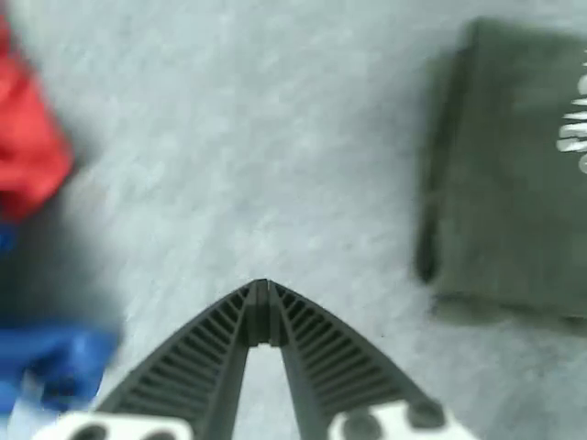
Query: Looking at this photo, what's the depth of the blue cloth @ (55, 368)?
A. 41 centimeters
B. 23 centimeters
C. 13 centimeters
Result: B. 23 centimeters
Query: Estimate the distance from the camera to the point at (366, 162).
A. 24 centimeters
B. 12 centimeters
Result: A. 24 centimeters
Query: I'd like the distance from the camera to the point at (293, 212).
A. 185 centimeters
B. 48 centimeters
C. 24 centimeters
D. 94 centimeters
Result: C. 24 centimeters
Query: Of the two, the red cloth @ (32, 156) and the point at (51, 274), which one is farther back?
A. the red cloth @ (32, 156)
B. the point at (51, 274)
Result: B. the point at (51, 274)
Query: Let me know the depth of the dark green shirt @ (514, 175).
A. 62 centimeters
B. 23 centimeters
C. 103 centimeters
D. 38 centimeters
Result: B. 23 centimeters
Query: At what distance from the camera does the point at (560, 16) appear?
A. 49 centimeters
B. 23 centimeters
Result: B. 23 centimeters
